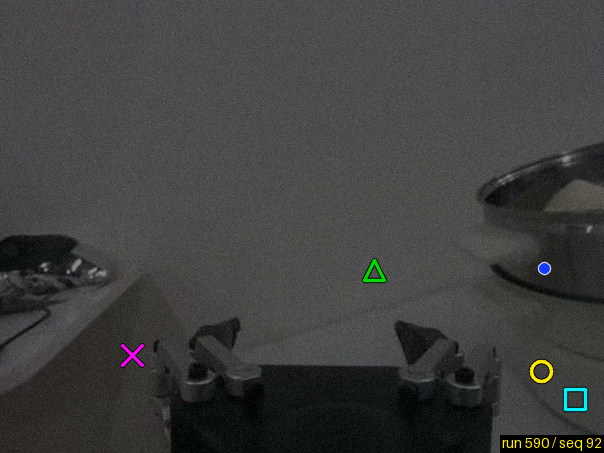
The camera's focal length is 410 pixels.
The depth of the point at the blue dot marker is 33 centimetres.
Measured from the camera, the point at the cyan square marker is 36 centimetres away.
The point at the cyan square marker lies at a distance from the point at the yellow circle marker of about 4 centimetres.
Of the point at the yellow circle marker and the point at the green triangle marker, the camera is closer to the point at the yellow circle marker.
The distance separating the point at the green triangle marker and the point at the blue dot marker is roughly 41 centimetres.
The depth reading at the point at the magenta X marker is 74 centimetres.
